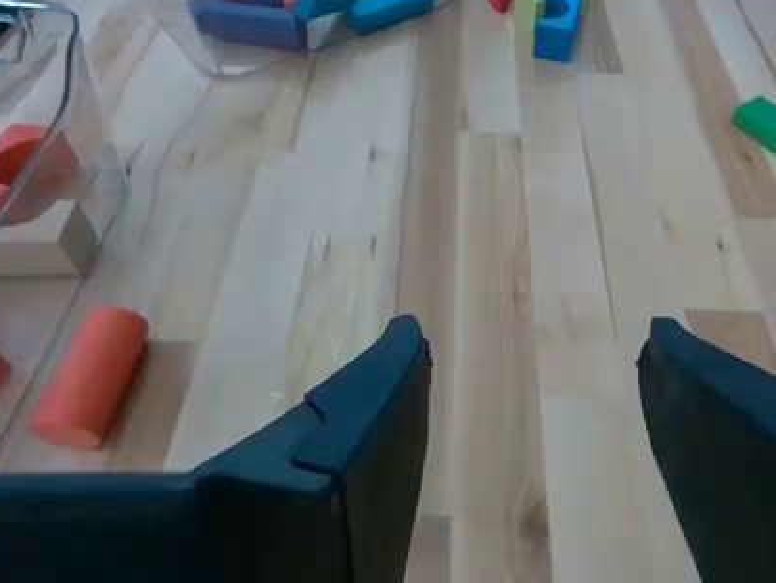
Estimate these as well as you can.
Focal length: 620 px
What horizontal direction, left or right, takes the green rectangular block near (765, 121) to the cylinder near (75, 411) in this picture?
left
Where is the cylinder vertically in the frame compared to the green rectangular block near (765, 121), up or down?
down
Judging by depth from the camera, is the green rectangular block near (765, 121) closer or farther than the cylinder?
farther
